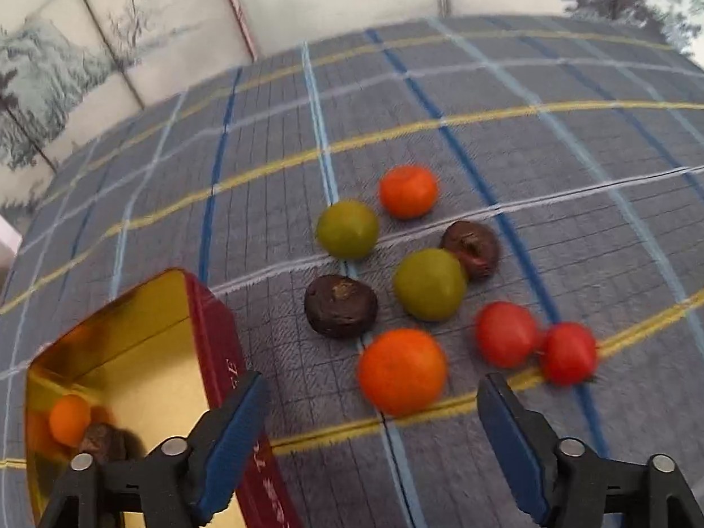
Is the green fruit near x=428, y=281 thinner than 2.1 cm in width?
no
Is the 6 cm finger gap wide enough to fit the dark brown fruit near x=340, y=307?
yes
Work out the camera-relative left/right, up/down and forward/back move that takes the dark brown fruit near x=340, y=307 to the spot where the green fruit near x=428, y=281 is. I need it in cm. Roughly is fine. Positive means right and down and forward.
(4, -1, -1)
